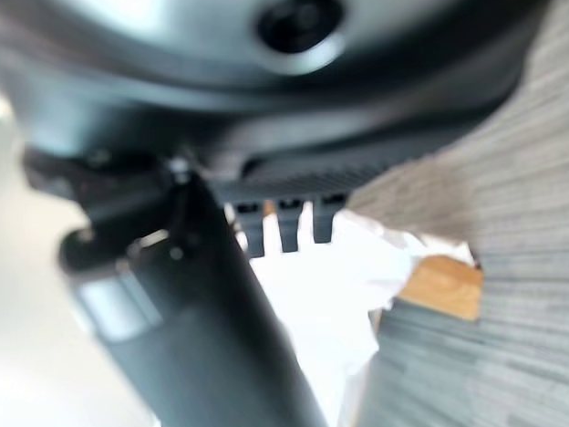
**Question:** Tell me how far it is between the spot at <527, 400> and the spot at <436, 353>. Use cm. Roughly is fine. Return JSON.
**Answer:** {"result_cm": 28}

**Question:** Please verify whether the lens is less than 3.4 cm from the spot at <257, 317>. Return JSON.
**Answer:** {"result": false}

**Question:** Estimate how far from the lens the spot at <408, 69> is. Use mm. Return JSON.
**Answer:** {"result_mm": 46}

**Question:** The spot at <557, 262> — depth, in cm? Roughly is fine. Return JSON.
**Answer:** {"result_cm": 65}

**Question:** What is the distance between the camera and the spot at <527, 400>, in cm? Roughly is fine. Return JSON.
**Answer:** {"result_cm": 61}

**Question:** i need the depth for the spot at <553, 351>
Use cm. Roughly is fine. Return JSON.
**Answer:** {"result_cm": 59}

